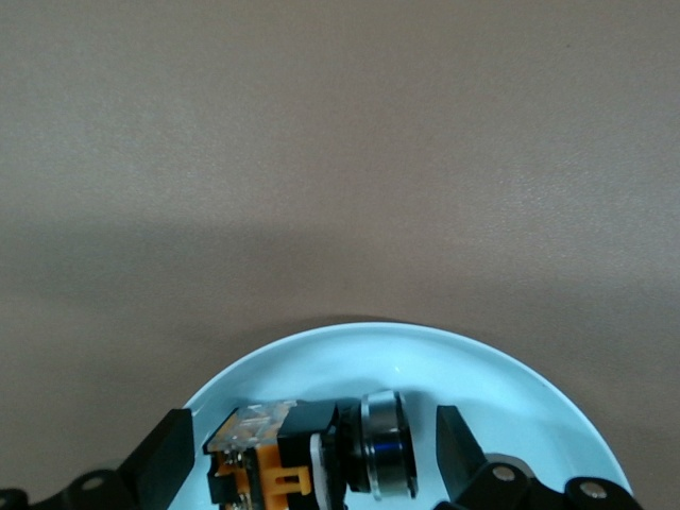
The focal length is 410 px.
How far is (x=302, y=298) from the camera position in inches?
6.32

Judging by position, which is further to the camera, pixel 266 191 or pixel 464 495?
pixel 266 191

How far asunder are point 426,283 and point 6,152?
6.96 inches

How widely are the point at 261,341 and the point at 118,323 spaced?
2.36 inches

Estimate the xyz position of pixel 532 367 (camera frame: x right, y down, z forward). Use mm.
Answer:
(72, 41, 156)

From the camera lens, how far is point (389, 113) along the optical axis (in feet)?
0.506

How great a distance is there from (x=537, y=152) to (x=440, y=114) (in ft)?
0.126

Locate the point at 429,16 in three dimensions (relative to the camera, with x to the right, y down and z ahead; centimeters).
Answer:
(3.2, -9.0, 15.1)

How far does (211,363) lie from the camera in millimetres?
165

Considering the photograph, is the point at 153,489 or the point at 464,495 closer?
the point at 464,495

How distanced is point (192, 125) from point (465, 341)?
13.1 centimetres

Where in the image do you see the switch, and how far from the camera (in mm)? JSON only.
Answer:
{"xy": [308, 457], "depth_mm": 125}

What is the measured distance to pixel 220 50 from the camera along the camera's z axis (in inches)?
6.20

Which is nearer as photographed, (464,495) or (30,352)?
(464,495)

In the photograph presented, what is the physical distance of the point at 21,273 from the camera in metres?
0.168

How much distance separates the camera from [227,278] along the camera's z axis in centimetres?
16.2

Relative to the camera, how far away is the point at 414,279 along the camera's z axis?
157 millimetres

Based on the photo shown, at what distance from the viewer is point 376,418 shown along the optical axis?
0.455 feet
